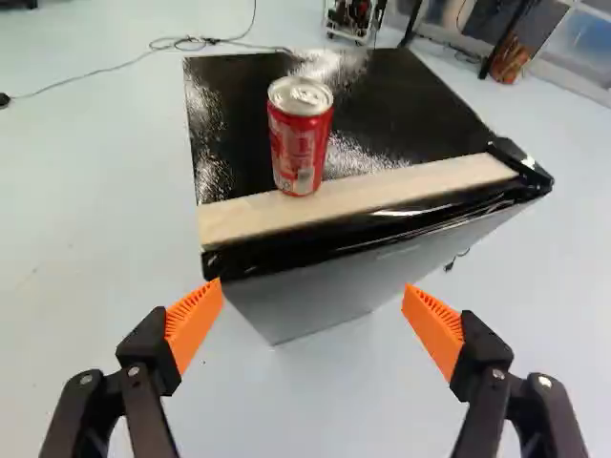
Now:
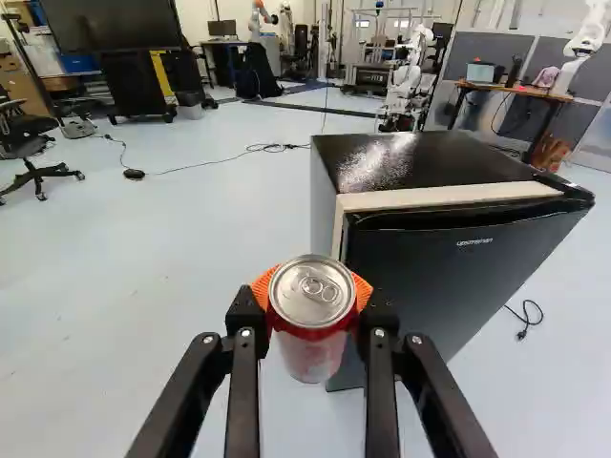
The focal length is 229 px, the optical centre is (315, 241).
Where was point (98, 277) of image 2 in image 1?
out of view
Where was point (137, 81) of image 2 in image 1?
out of view
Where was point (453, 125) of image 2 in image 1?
[416, 17]
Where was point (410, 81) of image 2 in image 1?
out of view
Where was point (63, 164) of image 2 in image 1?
out of view
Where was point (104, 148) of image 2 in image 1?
out of view
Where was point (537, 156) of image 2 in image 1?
[497, 63]
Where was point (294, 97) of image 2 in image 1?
out of view
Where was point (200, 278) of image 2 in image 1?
[113, 243]
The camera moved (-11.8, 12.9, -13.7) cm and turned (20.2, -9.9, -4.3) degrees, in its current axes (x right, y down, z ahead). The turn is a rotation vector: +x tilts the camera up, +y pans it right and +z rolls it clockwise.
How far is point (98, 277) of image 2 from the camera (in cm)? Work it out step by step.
In image 1: out of view, so can't triangulate
Estimated depth ~ 126.2 cm
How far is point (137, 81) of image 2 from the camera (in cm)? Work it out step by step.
In image 1: out of view, so can't triangulate
Estimated depth ~ 326.7 cm
